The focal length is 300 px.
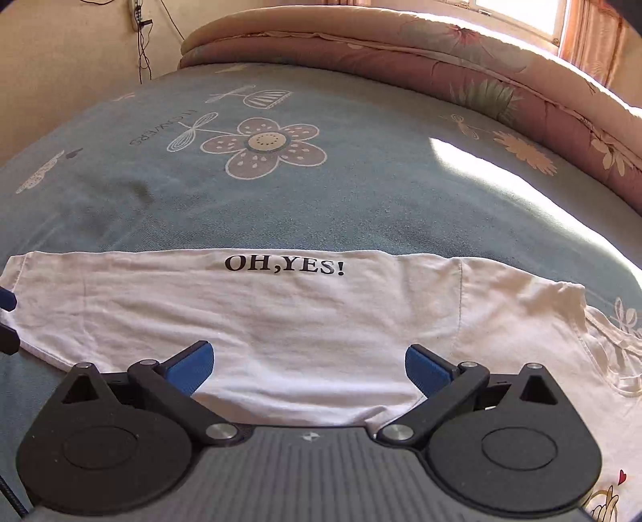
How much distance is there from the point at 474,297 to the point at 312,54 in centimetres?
76.9

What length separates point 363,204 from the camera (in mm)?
289

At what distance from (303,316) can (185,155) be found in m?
0.29

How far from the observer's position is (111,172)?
33.4cm

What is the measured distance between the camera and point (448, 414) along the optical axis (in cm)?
6.2

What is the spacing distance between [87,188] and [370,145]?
39.4 cm

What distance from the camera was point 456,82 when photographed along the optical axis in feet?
1.72

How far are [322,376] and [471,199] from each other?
0.27 metres

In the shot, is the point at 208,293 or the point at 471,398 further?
the point at 208,293

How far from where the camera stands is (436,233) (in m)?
0.27

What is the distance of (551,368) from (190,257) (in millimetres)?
317

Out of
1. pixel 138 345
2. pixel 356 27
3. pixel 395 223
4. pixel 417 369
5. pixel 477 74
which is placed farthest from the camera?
pixel 356 27

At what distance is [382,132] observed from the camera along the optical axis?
404mm

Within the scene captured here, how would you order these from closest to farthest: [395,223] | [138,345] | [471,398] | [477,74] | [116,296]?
1. [471,398]
2. [138,345]
3. [116,296]
4. [395,223]
5. [477,74]

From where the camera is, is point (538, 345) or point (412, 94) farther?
point (412, 94)

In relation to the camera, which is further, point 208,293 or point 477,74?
point 477,74

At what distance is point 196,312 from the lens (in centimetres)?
20.3

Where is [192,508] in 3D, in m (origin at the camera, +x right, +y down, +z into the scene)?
(-0.018, 0.036, 0.034)

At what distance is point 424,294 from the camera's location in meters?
0.22

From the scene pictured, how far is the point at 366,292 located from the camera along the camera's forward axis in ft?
0.71

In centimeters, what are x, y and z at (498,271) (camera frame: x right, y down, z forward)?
(17.1, -0.4, 23.5)

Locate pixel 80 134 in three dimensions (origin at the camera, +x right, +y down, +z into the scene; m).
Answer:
(-0.510, -0.316, 0.464)

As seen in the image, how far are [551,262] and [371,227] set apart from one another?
0.21 metres
